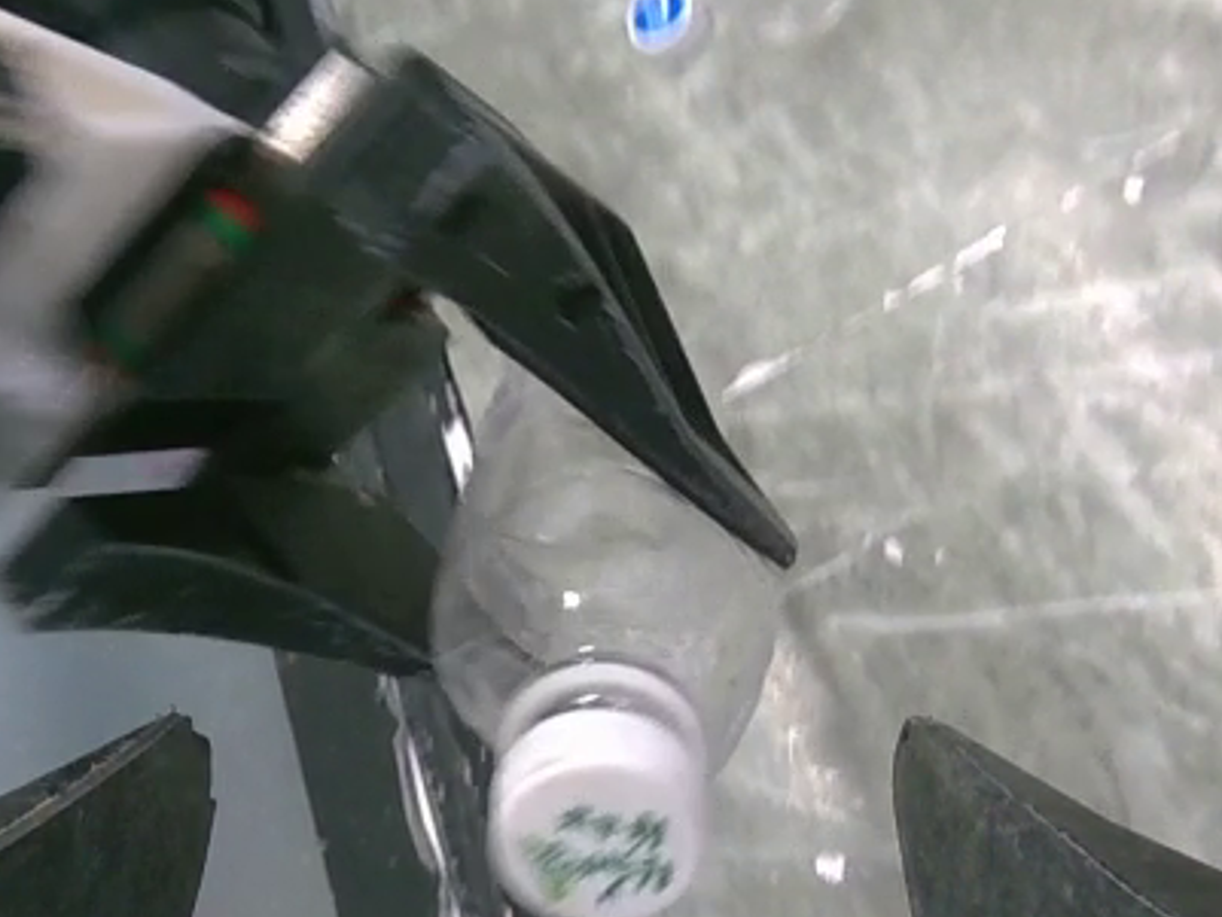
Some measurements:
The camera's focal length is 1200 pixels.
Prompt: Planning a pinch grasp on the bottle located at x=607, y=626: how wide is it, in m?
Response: 0.058 m.

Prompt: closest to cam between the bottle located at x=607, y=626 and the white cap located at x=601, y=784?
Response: The white cap.

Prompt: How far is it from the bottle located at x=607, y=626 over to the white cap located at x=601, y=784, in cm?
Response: 3.5 cm.

